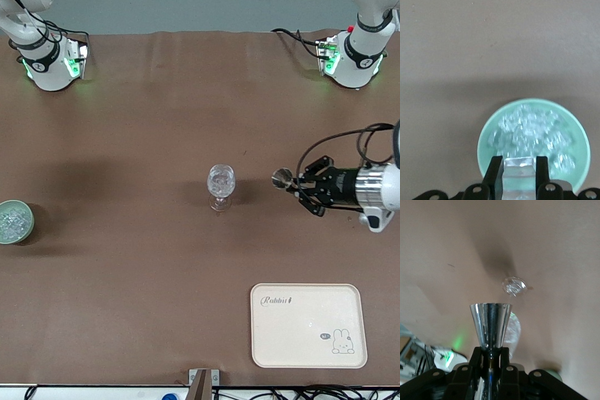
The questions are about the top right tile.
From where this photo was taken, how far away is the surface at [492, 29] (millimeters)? about 323 mm
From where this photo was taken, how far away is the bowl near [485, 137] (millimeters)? about 303 mm
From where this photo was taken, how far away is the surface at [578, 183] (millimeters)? about 281 mm
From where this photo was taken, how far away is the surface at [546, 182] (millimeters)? about 124 mm
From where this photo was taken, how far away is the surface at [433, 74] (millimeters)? about 350 mm
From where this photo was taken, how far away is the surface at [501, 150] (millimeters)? about 320 mm
